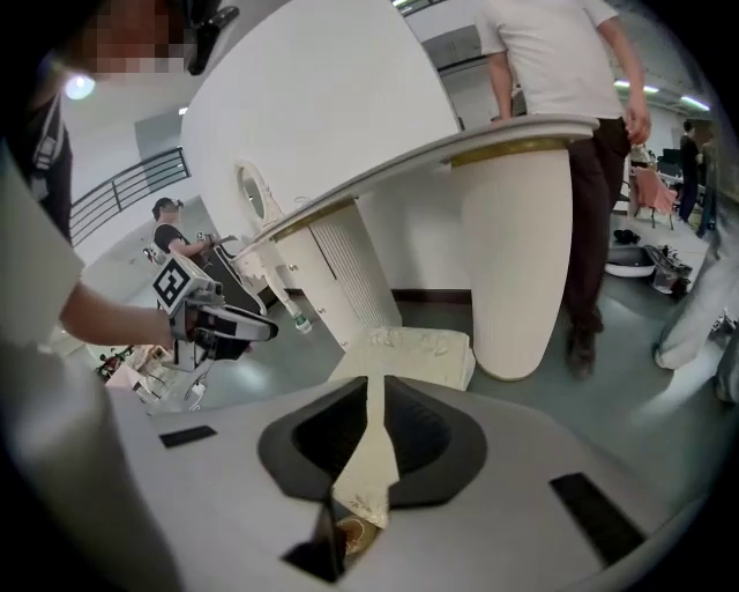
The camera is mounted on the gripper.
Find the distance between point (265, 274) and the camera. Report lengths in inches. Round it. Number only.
46
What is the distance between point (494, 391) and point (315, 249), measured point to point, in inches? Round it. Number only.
33
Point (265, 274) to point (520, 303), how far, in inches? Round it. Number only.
55
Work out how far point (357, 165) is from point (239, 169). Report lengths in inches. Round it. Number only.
53
